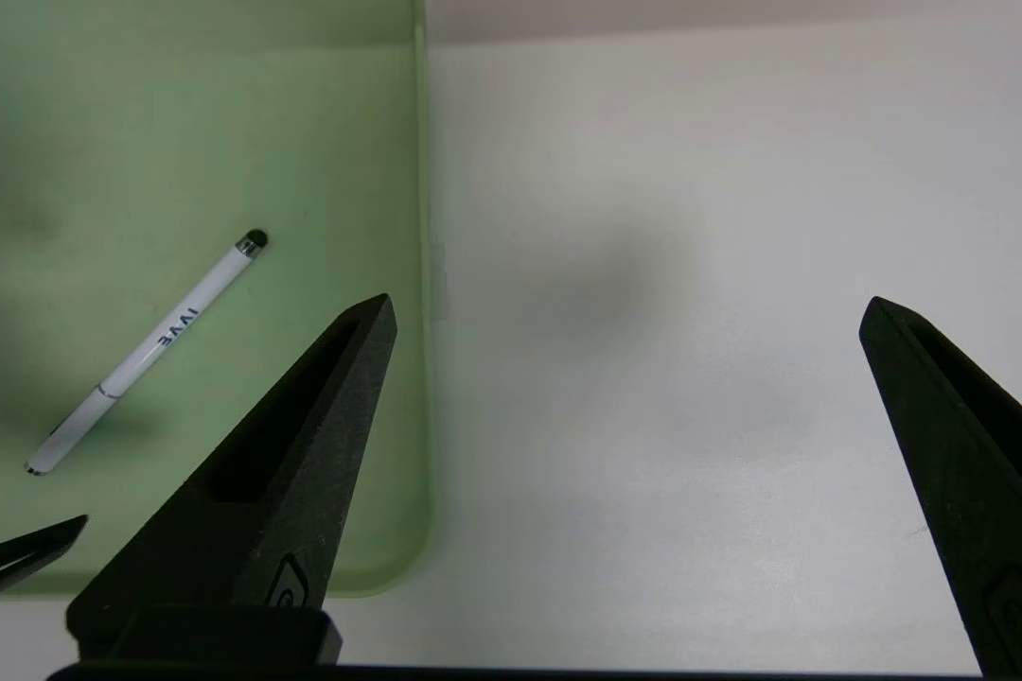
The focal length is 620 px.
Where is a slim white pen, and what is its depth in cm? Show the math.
Position in the image: (111, 389)
Edges: (30, 472), (262, 232)
Size in the image = √((262 - 30)² + (472 - 232)²) = 334 px
True size ≈ 14.1 cm
Depth = focal length · true size / size in the image = 620 · 14.1 / 334 = 26.2 cm
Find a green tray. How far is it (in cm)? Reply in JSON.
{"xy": [183, 121], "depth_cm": 26.3}
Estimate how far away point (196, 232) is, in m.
0.262
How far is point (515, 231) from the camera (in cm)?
25.8
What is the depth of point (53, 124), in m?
0.265
